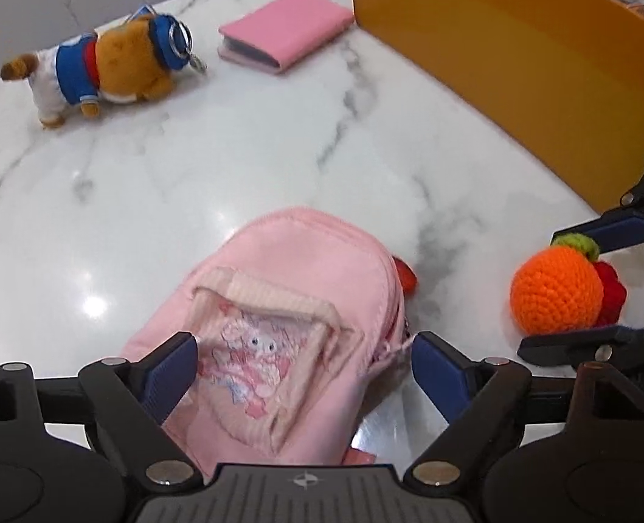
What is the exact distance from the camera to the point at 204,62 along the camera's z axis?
341 millimetres

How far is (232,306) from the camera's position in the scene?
0.528 ft

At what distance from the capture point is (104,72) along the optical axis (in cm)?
27.8

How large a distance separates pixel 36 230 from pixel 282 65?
20.8 cm

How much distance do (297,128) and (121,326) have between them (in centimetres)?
16.4

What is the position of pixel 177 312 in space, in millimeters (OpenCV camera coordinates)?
(-54, 20, 165)

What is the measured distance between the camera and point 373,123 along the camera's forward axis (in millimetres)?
283

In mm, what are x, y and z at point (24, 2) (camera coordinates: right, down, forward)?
(-998, -852, 1091)

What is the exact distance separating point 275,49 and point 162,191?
0.459 ft

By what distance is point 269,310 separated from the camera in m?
0.15

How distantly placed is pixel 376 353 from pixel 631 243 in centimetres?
12.5

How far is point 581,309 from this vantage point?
0.16m

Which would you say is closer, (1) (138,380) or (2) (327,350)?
(1) (138,380)

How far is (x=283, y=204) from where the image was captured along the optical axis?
0.807 ft

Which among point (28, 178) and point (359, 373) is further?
point (28, 178)

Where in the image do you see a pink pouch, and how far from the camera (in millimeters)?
[292, 312], 154 millimeters

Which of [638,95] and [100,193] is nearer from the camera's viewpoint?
[638,95]

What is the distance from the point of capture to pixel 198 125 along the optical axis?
29.1 centimetres
